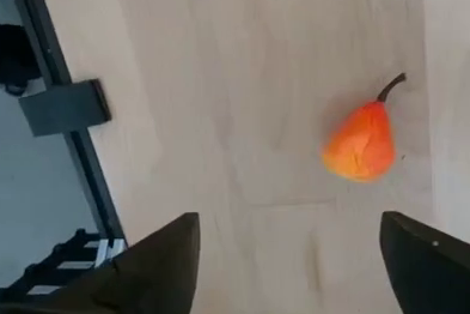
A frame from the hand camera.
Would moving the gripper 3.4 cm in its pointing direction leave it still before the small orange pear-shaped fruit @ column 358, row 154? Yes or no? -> yes
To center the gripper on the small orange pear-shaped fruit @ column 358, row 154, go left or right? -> right
